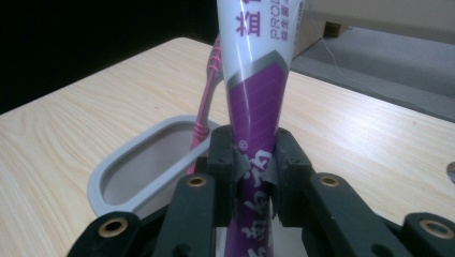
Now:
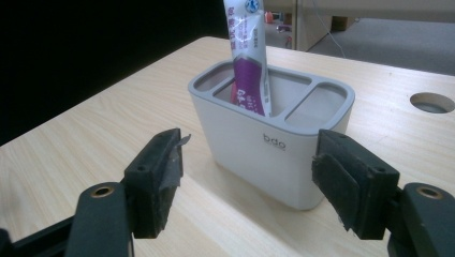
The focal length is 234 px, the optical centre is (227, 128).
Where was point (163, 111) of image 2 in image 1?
[103, 148]
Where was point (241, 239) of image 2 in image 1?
out of view
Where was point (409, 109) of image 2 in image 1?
[445, 187]
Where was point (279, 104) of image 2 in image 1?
hidden
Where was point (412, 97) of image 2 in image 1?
[449, 166]
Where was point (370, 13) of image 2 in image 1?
[367, 23]
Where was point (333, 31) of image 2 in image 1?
[325, 37]
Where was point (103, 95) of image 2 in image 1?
[29, 110]
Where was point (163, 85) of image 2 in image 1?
[113, 102]
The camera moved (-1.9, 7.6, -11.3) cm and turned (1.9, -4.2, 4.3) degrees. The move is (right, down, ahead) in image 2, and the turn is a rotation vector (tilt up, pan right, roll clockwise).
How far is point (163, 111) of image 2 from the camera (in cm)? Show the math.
Match in image 1: (103, 148)
Lens distortion: small
With the camera's turn undone = (103, 148) rotated by (-1.9, 4.2, -4.3) degrees = (126, 163)
Disparity in y = 163 − 111 = 52 px
Pixels from centre = 163 − 128 = 35 px
Depth = (focal length × move down − pixels from centre × move ahead) / disparity = (234 × 7.6 − 35 × (-11.3)) / 52 = (1778.4 − (-395.5)) / 52 = 2173.9 / 52 = 41.8 cm
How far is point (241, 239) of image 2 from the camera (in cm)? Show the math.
Match in image 1: out of view, so can't triangulate
Depth ≈ 22.9 cm
